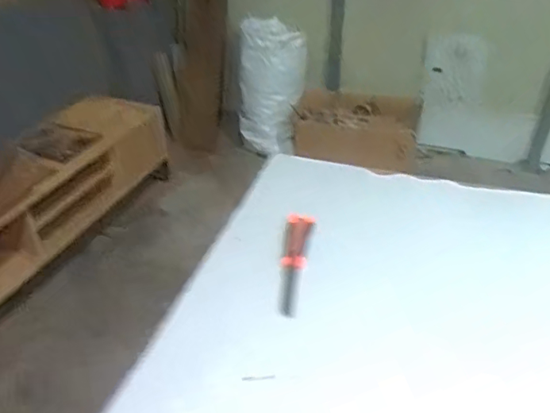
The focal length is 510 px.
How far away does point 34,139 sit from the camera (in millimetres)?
1819

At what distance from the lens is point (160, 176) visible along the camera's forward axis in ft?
8.391

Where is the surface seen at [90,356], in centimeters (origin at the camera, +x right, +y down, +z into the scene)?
(-66.3, 53.6, 181.7)

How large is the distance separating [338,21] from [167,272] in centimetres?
150.3

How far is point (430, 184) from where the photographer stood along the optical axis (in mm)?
963

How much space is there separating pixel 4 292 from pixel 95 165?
569 millimetres

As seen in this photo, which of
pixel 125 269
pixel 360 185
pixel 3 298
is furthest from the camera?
pixel 125 269

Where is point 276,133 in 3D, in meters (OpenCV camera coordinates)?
(0.008, -0.384, 2.678)

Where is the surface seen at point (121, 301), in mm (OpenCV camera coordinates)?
(-574, 354, 1890)

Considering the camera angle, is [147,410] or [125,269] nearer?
[147,410]

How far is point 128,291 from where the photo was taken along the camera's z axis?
1935 mm

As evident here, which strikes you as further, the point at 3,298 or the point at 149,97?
the point at 149,97

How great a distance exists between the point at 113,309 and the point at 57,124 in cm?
79.3

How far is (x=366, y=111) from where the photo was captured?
2.421 m

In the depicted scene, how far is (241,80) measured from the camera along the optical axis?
2513 mm

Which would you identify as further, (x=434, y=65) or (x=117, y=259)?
(x=434, y=65)

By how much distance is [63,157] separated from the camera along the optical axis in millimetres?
1917

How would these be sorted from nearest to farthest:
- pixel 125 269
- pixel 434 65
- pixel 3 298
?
pixel 3 298, pixel 125 269, pixel 434 65

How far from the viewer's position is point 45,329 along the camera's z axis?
1785 millimetres

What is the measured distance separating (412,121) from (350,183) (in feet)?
5.168

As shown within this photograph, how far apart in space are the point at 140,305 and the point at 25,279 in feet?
1.328

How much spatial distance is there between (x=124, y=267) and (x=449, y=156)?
5.434ft

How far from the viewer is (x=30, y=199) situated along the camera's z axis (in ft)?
5.381
